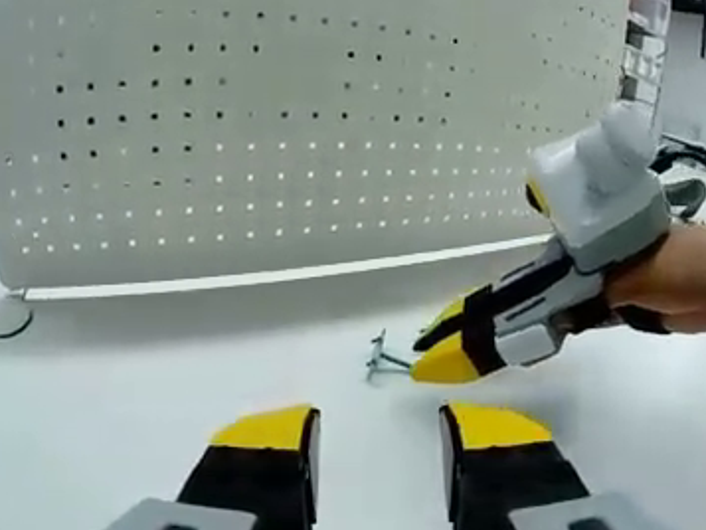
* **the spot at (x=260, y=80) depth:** 291 mm
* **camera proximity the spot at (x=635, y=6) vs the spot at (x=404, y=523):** The spot at (x=404, y=523)
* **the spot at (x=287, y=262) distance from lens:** 383 mm
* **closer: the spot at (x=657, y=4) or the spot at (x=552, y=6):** The spot at (x=552, y=6)
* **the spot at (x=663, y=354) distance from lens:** 310 mm
